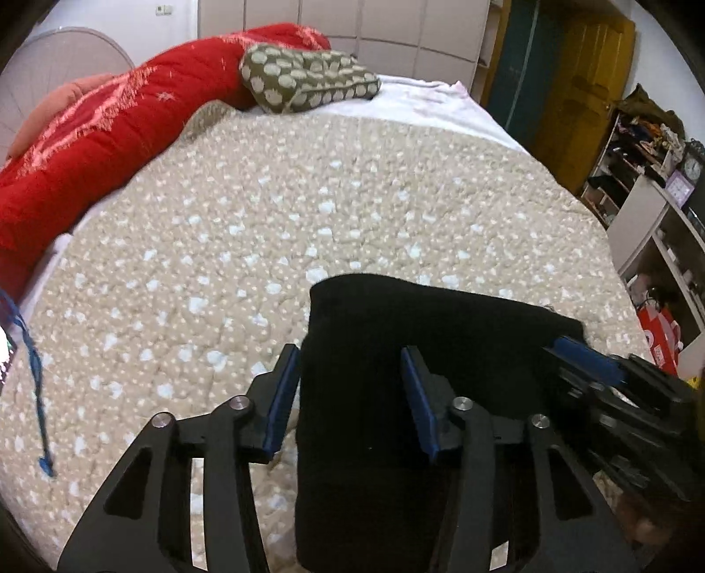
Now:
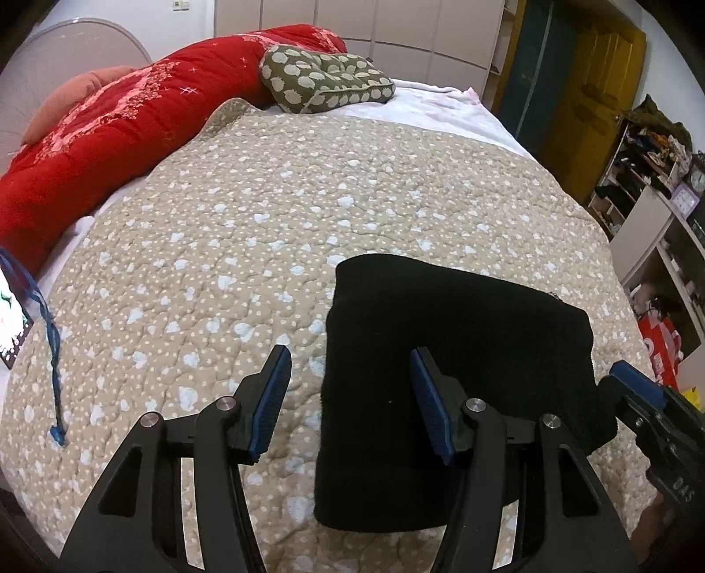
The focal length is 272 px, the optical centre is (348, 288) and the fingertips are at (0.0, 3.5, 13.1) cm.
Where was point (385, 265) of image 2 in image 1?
[367, 284]
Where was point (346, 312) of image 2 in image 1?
[328, 332]
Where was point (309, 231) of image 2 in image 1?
[287, 242]
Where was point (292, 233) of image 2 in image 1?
[268, 246]
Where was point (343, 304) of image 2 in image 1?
[326, 324]
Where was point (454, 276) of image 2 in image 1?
[442, 293]
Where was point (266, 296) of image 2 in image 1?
[239, 320]
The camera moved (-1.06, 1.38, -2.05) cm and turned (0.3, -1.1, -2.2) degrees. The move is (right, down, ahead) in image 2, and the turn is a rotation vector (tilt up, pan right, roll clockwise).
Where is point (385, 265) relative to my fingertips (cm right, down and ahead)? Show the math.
Same point in image 1: (367, 284)
Lens distortion: small
Without the rotation = (367, 284) rotated by (-0.3, 1.1, 2.2) degrees = (372, 286)
Disparity in y = 286 - 265 = 21 px
Pixels from centre = 286 - 288 = -2 px
Depth = (focal length * move down - pixels from centre * move ahead) / disparity = (272 * 1.38 - (-2) * (-2.05)) / 21 = (375.36 - 4.1) / 21 = 371.26 / 21 = 17.7 cm
Right of the camera = (x - centre x) * depth / focal length = (385 - 348) * 17.7 / 272 = 2.4 cm
Down from the camera = (y - centre y) * depth / focal length = (265 - 288) * 17.7 / 272 = -1.5 cm
From the fingertips = (right, down, depth) - fingertips = (2.4, -1.5, 17.7) - (0.0, 3.5, 13.1) = (2.4, -5.0, 4.6) cm
Is that point where the fingertips would close? no
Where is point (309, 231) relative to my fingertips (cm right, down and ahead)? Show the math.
Same point in image 1: (287, 242)
Lens distortion: small
Without the rotation = (287, 242) rotated by (-0.3, 1.1, 2.2) degrees = (294, 241)
Disparity in x = 294 - 309 = -15 px
Pixels from centre = 294 - 348 = -54 px
Depth = (focal length * move right - pixels from centre * move ahead) / disparity = (272 * (-1.06) - (-54) * (-2.05)) / (-15) = (-288.32 - 110.7) / (-15) = -399.02 / (-15) = 26.6 cm
Right of the camera: about -3.9 cm
Down from the camera: about -5.8 cm
From the fingertips = (right, down, depth) - fingertips = (-3.9, -5.8, 26.6) - (0.0, 3.5, 13.1) = (-3.9, -9.3, 13.5) cm
Is that point where the fingertips would close? no
